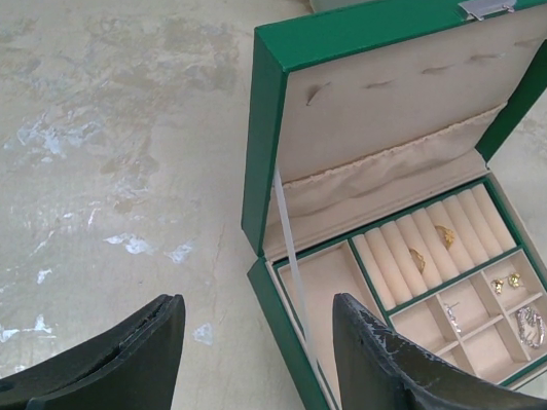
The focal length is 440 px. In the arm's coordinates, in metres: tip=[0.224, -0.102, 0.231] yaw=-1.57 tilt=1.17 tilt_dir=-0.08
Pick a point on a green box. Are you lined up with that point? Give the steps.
Green box: pixel (265, 133)
Where the gripper would land if it went straight down: (213, 349)
Gap right in the image ~ 0.009 m
Gap up in the image ~ 0.093 m
Image right, in the arm's axes = (cos(yaw), sin(yaw)) = (cos(-1.57), sin(-1.57)) = (0.001, -1.000)
Image up, in the arm's axes = (-sin(yaw), cos(yaw)) = (1.000, 0.001)
Move = gap right * image right + gap up * image up = 0.009 * (0.001, -1.000) + 0.093 * (1.000, 0.001) = (0.093, -0.009) m
Goal = tip + move = (0.224, -0.102) + (0.093, -0.009) = (0.317, -0.111) m
Distance to move = sqrt(0.093**2 + (-0.009)**2) = 0.093 m
Lined up (within 0.02 m)? 0.093 >= 0.02, so no
